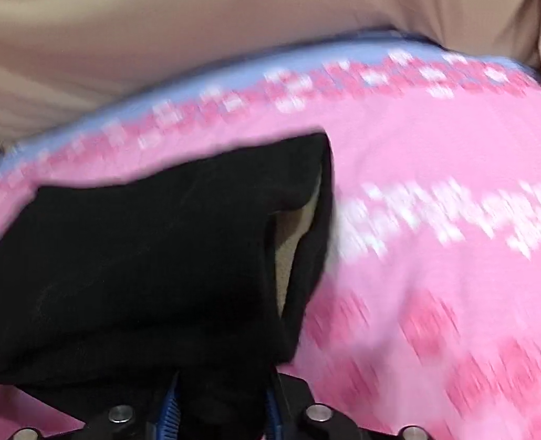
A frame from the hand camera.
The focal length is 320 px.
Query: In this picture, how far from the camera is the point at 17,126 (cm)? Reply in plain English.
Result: Around 58 cm.
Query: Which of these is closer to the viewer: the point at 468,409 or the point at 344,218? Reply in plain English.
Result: The point at 468,409, I think.
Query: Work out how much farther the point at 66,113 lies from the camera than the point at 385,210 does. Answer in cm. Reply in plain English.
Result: 34 cm farther.
